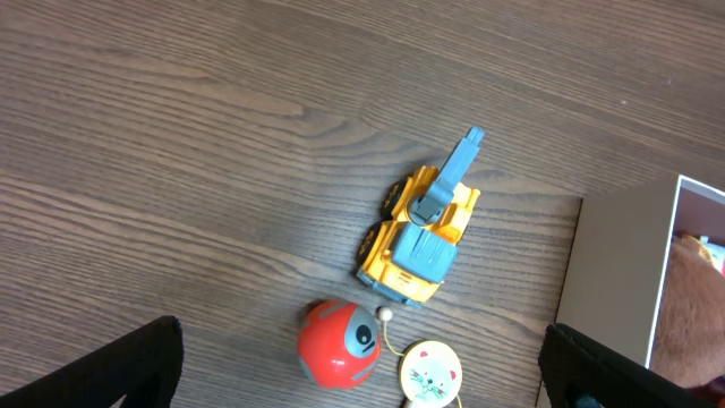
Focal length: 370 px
If the robot turns its camera a little to the left, does the brown plush move toward the middle of the view? no
Is the gripper's right side, from the camera's view, the side facing the cat rattle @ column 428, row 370? yes
If a printed copy of the photo were rotated by 180 degrees twice, where would the brown plush be, left or right? right
If the arm jogs its gripper a bit to the right in the camera image, does that move it away from or toward the cat rattle? toward
